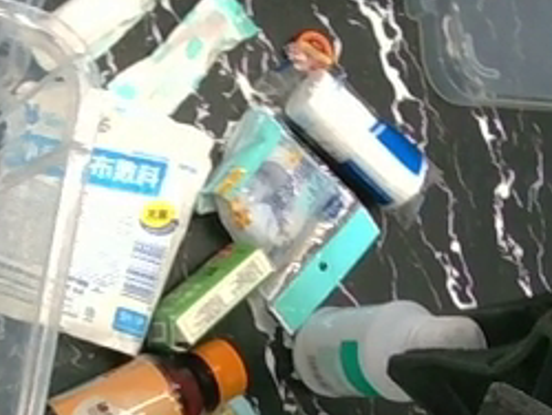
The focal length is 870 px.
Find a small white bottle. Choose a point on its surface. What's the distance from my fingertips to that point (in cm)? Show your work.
Where the fingertips would meet: at (222, 392), depth ≈ 14.9 cm
Small white bottle: at (372, 352), depth ≈ 38.9 cm
Ahead = object depth − fingertip depth = 38.9 − 14.9 = 24.0 cm
Right of the fingertips ≈ 6.4 cm
Down from the fingertips ≈ 1.3 cm
Total distance = √(ahead² + right² + down²) = √(24.0² + 6.4² + 1.3²) = 24.9 cm
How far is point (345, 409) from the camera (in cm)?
46.4
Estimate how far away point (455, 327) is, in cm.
37.2
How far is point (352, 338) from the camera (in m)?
0.40
